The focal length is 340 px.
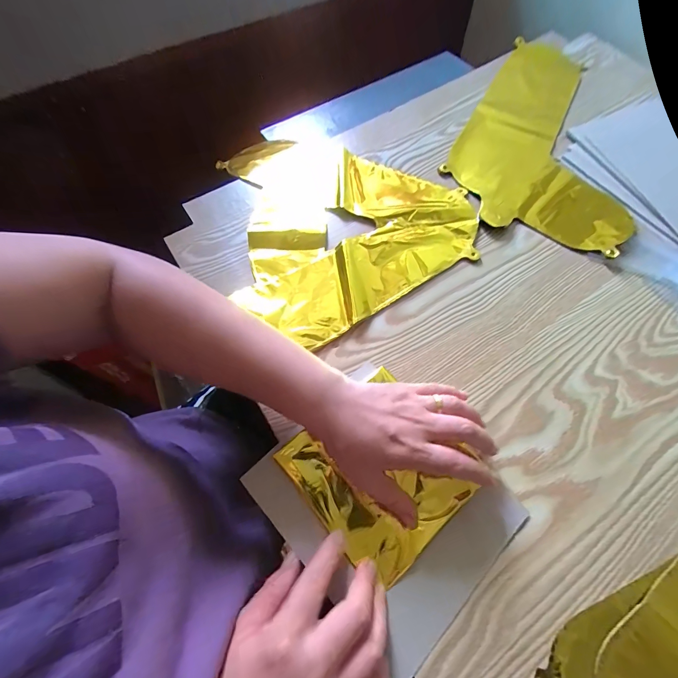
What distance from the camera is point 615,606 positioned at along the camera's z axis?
25.9cm

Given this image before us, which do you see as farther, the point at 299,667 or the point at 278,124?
the point at 278,124

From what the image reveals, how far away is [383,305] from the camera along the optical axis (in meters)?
0.379

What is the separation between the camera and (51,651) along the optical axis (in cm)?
14.4

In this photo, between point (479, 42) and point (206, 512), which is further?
point (479, 42)

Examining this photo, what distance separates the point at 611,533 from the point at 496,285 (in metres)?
0.256

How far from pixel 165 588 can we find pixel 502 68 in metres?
0.825

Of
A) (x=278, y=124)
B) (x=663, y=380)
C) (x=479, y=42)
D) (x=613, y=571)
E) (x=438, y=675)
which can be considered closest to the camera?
(x=438, y=675)

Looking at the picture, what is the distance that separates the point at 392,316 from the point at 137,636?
31.4cm

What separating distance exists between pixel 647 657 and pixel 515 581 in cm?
9.4

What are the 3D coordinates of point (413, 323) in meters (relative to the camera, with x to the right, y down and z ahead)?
(0.082, -0.017, 0.369)

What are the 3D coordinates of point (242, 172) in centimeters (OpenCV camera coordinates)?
(-14.1, -24.4, 49.1)

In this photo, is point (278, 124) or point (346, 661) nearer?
point (346, 661)

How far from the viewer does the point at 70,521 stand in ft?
0.551

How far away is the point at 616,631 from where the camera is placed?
0.827ft

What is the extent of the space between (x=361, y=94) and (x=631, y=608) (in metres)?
0.746

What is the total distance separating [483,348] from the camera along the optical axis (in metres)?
0.357

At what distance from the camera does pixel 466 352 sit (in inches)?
14.00

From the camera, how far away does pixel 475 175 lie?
1.537ft

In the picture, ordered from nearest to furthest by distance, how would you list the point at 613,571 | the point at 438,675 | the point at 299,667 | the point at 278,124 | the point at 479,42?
1. the point at 299,667
2. the point at 438,675
3. the point at 613,571
4. the point at 278,124
5. the point at 479,42

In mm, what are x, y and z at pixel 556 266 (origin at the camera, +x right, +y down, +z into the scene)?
(263, -88, 405)

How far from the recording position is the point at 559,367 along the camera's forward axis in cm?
34.6

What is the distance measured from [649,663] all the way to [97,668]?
355 millimetres
